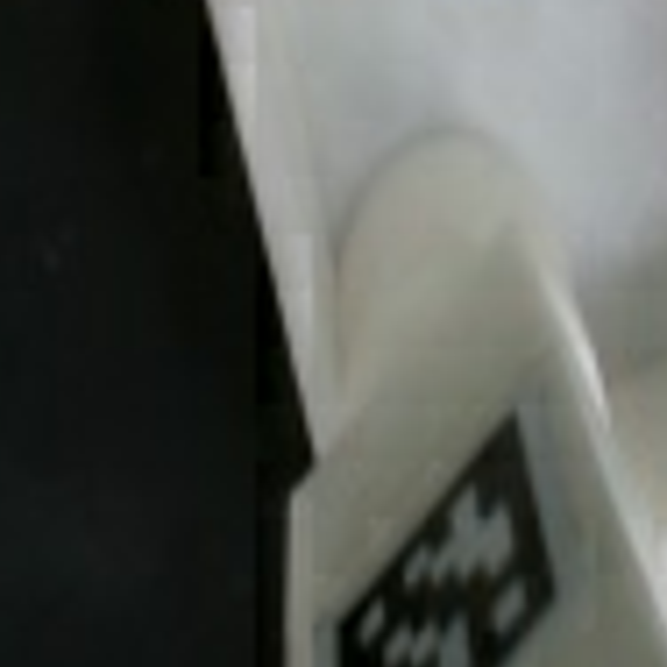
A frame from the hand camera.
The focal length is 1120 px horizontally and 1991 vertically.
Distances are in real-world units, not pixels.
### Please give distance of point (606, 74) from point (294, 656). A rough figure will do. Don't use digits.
seven centimetres

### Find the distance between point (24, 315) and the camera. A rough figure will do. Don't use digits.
sixteen centimetres

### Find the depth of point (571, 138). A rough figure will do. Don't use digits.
fifteen centimetres

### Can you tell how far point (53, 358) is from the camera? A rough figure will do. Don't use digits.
sixteen centimetres

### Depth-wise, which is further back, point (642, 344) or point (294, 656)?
point (642, 344)

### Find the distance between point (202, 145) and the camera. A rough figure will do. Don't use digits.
fifteen centimetres

